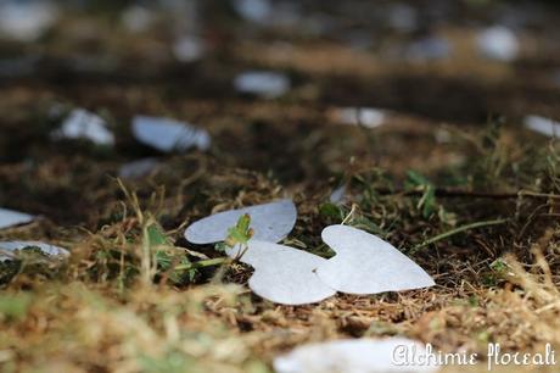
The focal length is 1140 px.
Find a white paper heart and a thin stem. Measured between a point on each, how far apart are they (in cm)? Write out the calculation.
White paper heart: at (368, 263), depth: about 36.5 cm
Thin stem: at (458, 230), depth: about 39.9 cm
Difference across the image: about 3.5 cm
Depth difference = 39.9 - 36.5 = 3.4 cm
Distance = sqrt(difference across the image^2 + depth difference^2) = sqrt(3.5^2 + 3.4^2) = 4.9 cm
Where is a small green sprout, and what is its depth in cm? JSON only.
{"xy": [240, 232], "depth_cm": 35.7}
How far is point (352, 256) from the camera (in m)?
0.37
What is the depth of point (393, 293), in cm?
36.3
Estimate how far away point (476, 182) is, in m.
0.47
